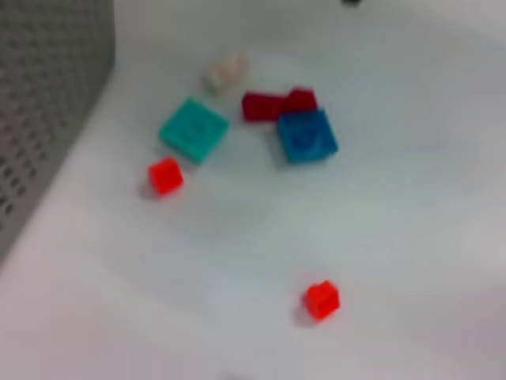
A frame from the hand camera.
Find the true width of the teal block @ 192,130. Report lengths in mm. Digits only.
33
